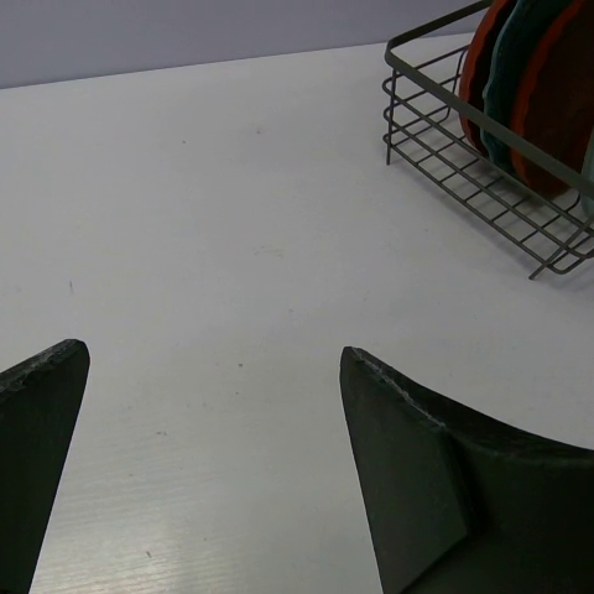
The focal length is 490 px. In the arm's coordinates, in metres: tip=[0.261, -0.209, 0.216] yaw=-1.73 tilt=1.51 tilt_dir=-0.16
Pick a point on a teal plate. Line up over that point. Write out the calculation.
Teal plate: pixel (531, 17)
Going straight down, the gripper lands at: (212, 510)
Error right in the picture ~ 0.233 m
Error up in the picture ~ 0.321 m
Picture right, in the arm's axes = (cos(yaw), sin(yaw)) = (cos(-1.73), sin(-1.73)) = (-0.159, -0.987)
Picture up, in the arm's axes = (-sin(yaw), cos(yaw)) = (0.987, -0.159)
Move = error right * picture right + error up * picture up = 0.233 * (-0.159, -0.987) + 0.321 * (0.987, -0.159) = (0.280, -0.281) m
Target = tip + move = (0.261, -0.209) + (0.280, -0.281) = (0.541, -0.490) m
Length of the move = sqrt(0.280**2 + (-0.281)**2) = 0.397 m
Lined up already (within 0.02 m)? 0.397 >= 0.02, so no
